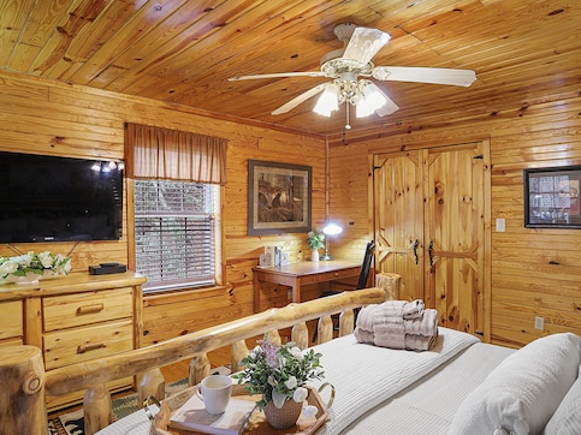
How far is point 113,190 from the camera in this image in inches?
133

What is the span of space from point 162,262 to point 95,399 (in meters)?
2.53

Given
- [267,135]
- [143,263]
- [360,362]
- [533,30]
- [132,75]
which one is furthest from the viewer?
[267,135]

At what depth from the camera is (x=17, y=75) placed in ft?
9.57

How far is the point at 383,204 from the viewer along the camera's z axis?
4.80 m

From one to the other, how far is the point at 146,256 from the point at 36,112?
147 cm

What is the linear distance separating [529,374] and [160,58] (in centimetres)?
266

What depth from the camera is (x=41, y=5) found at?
2000 mm

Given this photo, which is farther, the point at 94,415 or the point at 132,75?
the point at 132,75

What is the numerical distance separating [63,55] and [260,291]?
291cm

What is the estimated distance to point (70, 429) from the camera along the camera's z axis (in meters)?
2.52

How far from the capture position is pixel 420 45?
2480 mm

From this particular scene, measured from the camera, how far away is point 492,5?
6.66ft

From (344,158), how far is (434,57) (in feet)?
8.42

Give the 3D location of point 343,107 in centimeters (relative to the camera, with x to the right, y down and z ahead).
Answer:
(53, -110, 398)

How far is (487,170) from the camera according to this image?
3975 millimetres

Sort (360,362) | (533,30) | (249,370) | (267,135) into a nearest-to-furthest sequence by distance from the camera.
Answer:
(249,370), (360,362), (533,30), (267,135)

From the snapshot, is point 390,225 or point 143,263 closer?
point 143,263

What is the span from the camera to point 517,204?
12.4 ft

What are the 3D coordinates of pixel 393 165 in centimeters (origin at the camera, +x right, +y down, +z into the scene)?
(123, -62, 470)

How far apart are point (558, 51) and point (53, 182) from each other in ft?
12.2

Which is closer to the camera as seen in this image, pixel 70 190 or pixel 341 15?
pixel 341 15

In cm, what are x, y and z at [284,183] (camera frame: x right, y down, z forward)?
(-7, -42, 482)
